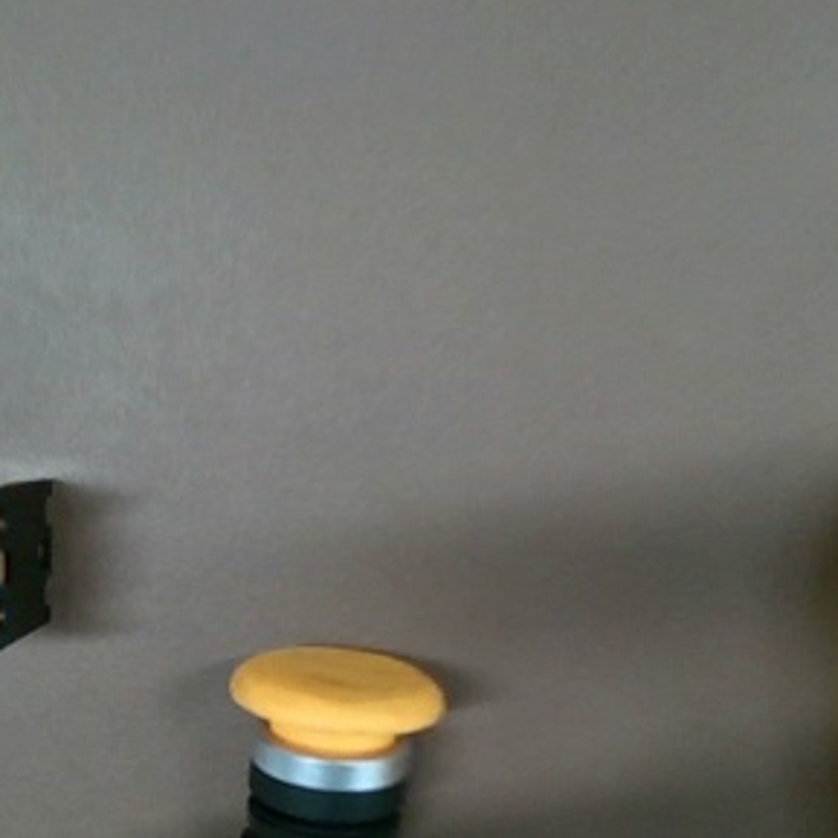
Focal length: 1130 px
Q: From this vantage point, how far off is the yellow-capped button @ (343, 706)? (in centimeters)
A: Roughly 19.2 centimeters.
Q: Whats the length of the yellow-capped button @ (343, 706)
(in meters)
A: Roughly 0.037 meters.
